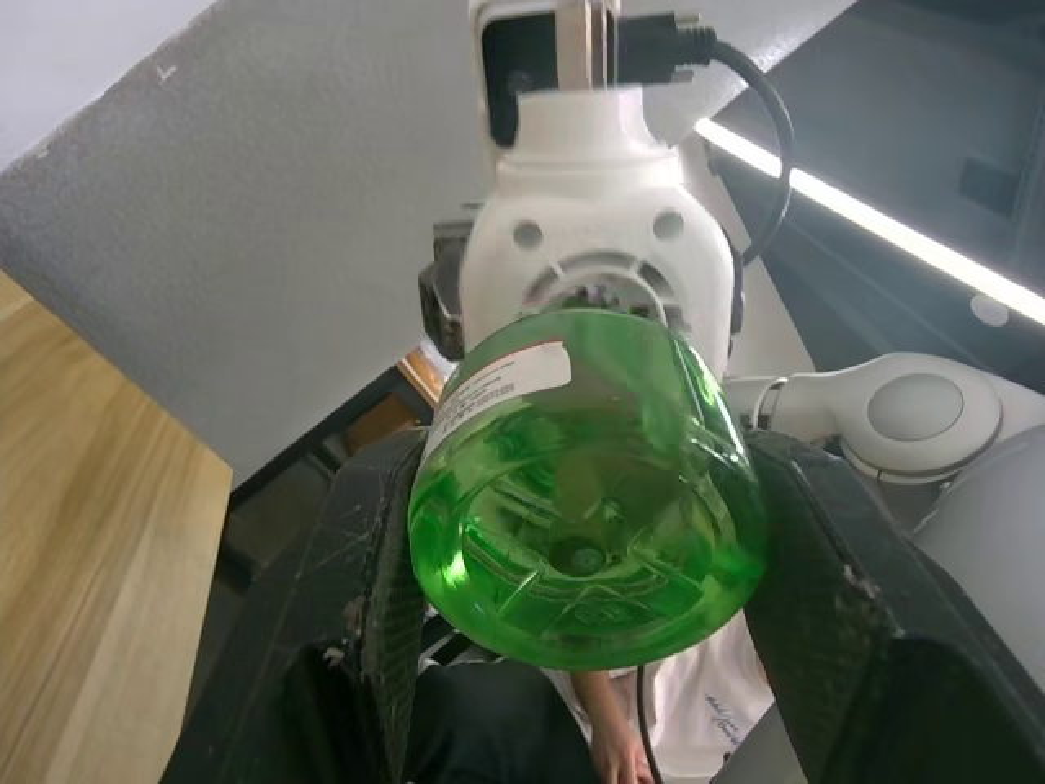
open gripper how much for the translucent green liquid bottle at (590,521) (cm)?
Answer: Roughly 4.0 centimetres.
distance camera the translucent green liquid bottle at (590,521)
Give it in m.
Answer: Roughly 0.077 metres.
